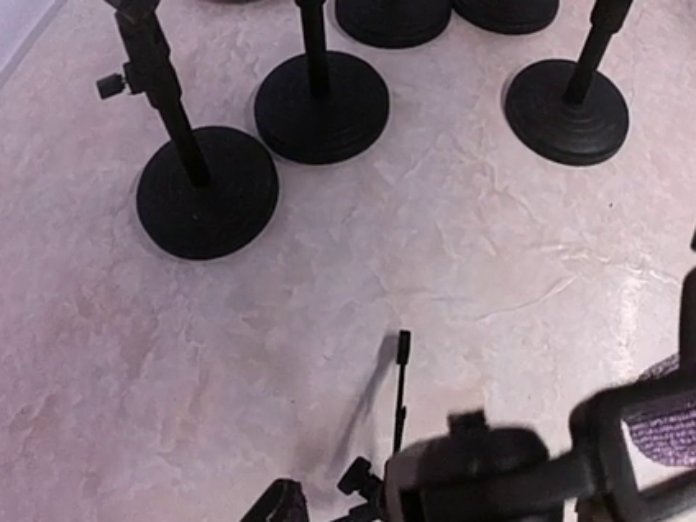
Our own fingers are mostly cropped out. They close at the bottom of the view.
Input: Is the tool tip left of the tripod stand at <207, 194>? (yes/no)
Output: no
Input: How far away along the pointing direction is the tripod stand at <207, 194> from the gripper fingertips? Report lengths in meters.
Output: ~0.310 meters
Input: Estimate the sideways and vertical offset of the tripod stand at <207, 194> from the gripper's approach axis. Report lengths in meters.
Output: left 0.168 meters, then down 0.077 meters
